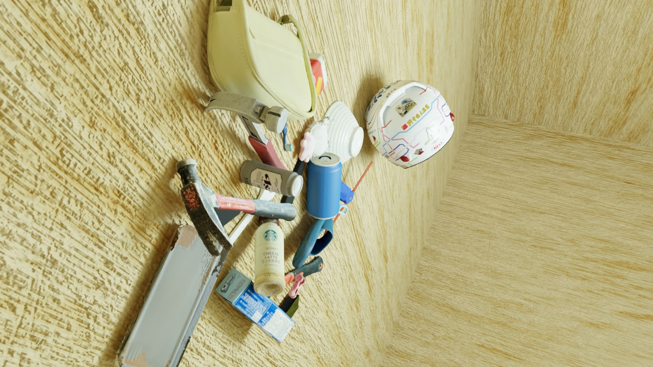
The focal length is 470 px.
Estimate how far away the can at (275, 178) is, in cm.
82.2
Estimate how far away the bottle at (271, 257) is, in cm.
87.8
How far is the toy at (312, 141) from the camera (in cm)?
102.4
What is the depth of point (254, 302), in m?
0.895
